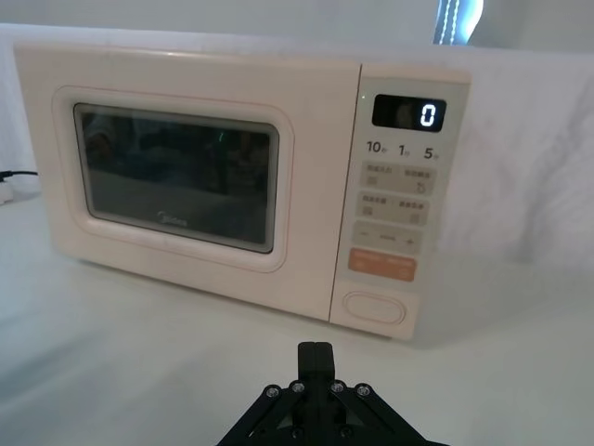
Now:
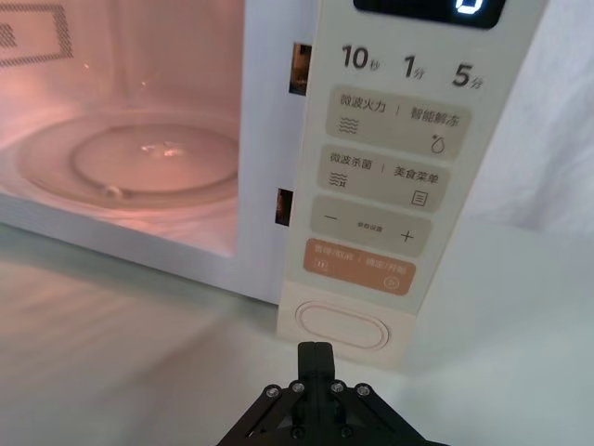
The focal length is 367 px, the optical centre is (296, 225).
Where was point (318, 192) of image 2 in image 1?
[356, 219]
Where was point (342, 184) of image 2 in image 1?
[370, 213]
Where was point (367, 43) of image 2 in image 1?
[379, 140]
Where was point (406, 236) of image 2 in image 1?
[409, 242]
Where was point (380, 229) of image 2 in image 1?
[393, 238]
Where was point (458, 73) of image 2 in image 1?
[426, 152]
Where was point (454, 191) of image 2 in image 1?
[432, 213]
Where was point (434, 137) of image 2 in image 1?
[418, 184]
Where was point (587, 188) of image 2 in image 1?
[561, 229]
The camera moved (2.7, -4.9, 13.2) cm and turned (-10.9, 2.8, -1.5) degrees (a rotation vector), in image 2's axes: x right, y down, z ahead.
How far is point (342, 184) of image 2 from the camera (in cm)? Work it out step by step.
Same point in image 1: (370, 213)
Lens distortion: small
Without the rotation = (370, 213) rotated by (10.9, -2.8, 1.5) degrees = (354, 144)
Shift in y = 144 - 184 = -40 px
Pixels from centre = 144 - 225 = -81 px
Depth = (focal length * move down - pixels from centre * move ahead) / shift = (367 * (-4.9) - (-81) * 13.2) / (-40) = (-1798.3 - (-1069.2)) / (-40) = -729.1 / (-40) = 18.2 cm
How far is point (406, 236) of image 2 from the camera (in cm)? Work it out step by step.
Same point in image 1: (409, 242)
Lens distortion: small
Without the rotation = (409, 242) rotated by (10.9, -2.8, 1.5) degrees = (391, 175)
Shift in y = 175 - 236 = -61 px
Pixels from centre = 175 - 225 = -50 px
Depth = (focal length * move down - pixels from centre * move ahead) / shift = (367 * (-4.9) - (-50) * 13.2) / (-61) = (-1798.3 - (-660)) / (-61) = -1138.3 / (-61) = 18.7 cm
